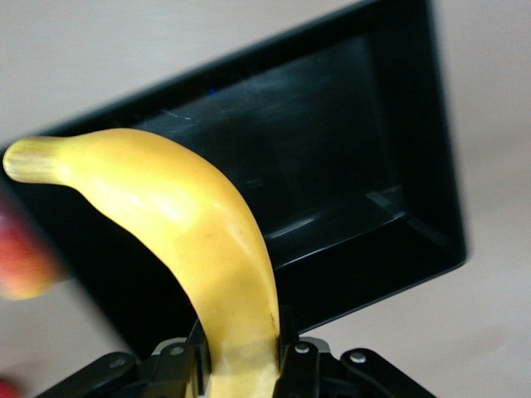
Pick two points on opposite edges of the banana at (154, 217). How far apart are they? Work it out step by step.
Physical span ~ 11.1 cm
Endpoints: (79, 135), (276, 351)
Apparent span = sqrt((276 - 79)**2 + (351 - 135)**2) = 292 px
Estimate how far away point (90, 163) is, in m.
0.11
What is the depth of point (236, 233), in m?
0.11
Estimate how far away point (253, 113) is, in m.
0.32
